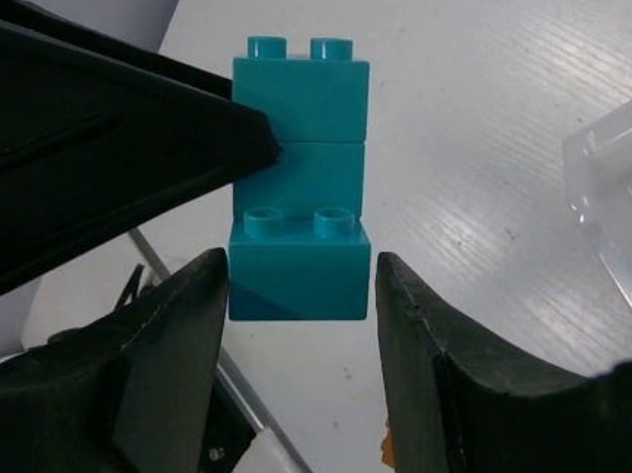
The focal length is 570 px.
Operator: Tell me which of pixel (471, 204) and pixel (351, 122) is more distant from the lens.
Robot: pixel (471, 204)
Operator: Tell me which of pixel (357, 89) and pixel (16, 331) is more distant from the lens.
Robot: pixel (16, 331)
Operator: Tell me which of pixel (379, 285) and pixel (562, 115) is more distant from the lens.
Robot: pixel (562, 115)
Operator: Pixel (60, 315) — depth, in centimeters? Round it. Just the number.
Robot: 72
